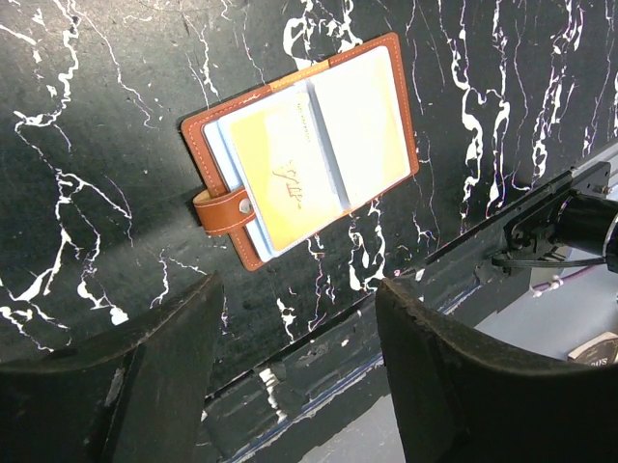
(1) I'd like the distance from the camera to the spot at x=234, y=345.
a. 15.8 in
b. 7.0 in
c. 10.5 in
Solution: c.
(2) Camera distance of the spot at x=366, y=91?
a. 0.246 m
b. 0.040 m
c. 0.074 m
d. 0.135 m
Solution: a.
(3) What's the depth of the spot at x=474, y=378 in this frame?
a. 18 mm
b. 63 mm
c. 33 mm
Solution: b.
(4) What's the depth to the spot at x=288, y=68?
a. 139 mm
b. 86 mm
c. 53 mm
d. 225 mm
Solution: d.
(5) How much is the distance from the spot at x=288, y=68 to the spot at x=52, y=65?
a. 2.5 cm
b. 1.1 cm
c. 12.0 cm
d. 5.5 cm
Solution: c.
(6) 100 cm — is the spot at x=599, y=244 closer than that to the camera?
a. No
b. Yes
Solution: b.
